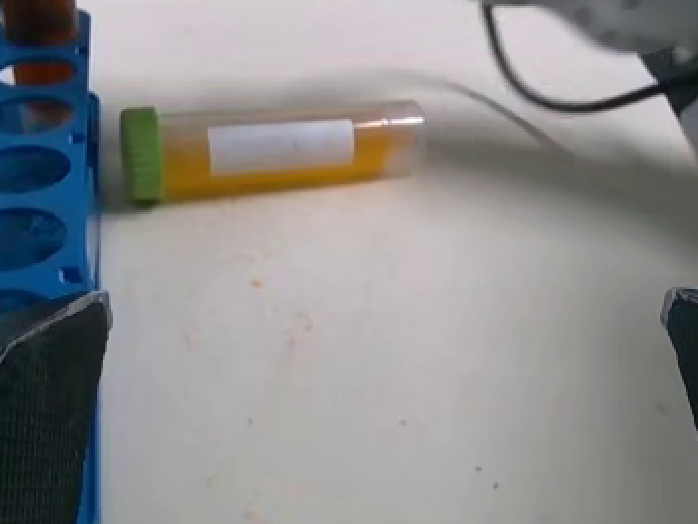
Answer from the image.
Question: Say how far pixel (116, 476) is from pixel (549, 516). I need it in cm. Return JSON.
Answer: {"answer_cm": 10.9}

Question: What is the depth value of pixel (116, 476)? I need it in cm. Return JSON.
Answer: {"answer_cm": 19.9}

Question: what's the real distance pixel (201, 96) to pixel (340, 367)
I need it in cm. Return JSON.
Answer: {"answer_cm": 19.0}

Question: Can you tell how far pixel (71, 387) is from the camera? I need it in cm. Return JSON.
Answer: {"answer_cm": 8.6}

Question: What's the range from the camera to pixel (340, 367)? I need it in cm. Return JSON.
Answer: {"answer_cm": 23.9}

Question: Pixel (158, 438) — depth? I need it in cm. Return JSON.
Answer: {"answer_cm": 21.1}

